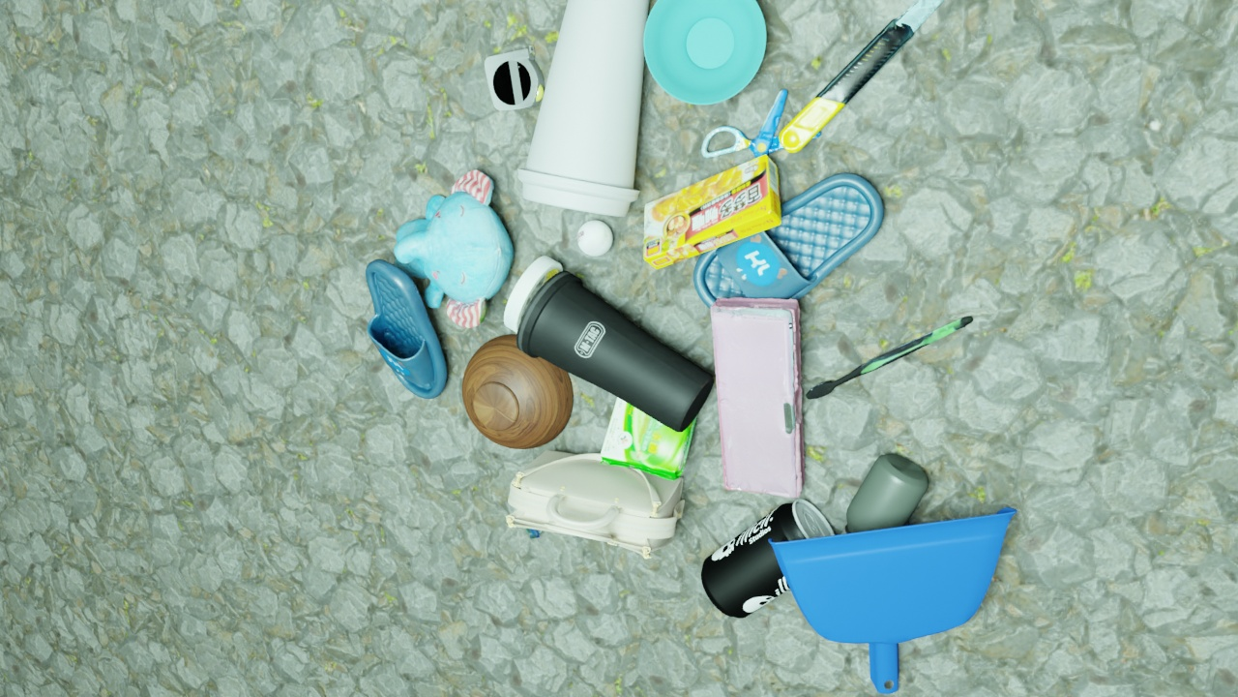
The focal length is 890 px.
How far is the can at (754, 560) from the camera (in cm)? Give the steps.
Opposite edges: (709, 599), (825, 516)
Actual size across the line of sight ≈ 16.2 cm
Size in the image = √((825 − 709)² + (599 − 516)²) = 143 px
Depth = focal length × actual size / size in the image = 890 × 16.2 / 143 = 100.8 cm
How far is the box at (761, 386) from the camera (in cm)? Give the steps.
Opposite edges: (752, 298), (761, 493)
Actual size across the line of sight ≈ 21.2 cm
Size in the image = √((761 − 752)² + (493 − 298)²) = 195 px
Depth = focal length × actual size / size in the image = 890 × 21.2 / 195 = 96.8 cm
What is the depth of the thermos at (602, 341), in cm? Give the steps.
Opposite edges: (530, 298), (703, 406)
Actual size across the line of sight ≈ 22.6 cm
Size in the image = √((703 − 530)² + (406 − 298)²) = 204 px
Depth = focal length × actual size / size in the image = 890 × 22.6 / 204 = 98.6 cm
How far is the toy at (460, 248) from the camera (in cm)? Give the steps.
Opposite edges: (406, 222), (477, 325)
Actual size across the line of sight ≈ 14.8 cm
Size in the image = √((477 − 406)² + (325 − 222)²) = 125 px
Depth = focal length × actual size / size in the image = 890 × 14.8 / 125 = 105.4 cm
